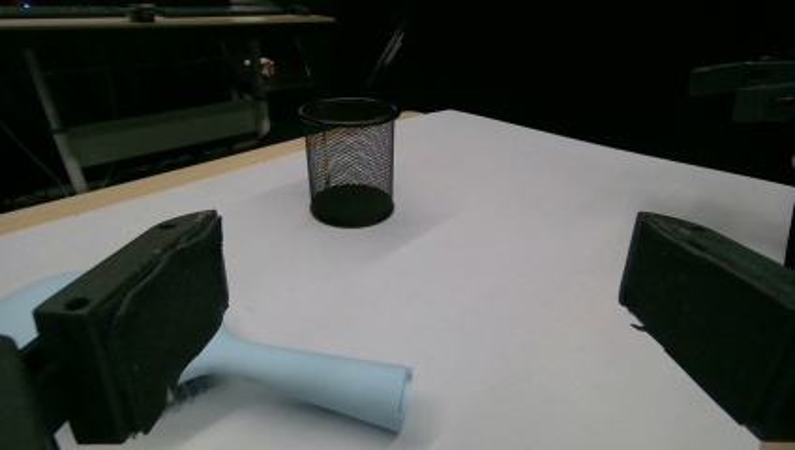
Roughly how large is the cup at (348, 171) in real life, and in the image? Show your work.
Actual size ≈ 12.6 cm
Opposite edges: (348, 98), (348, 227)
Apparent size = 227 - 98 = 129 px
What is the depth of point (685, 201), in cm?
45.3
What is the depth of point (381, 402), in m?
0.194
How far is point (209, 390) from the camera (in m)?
0.222
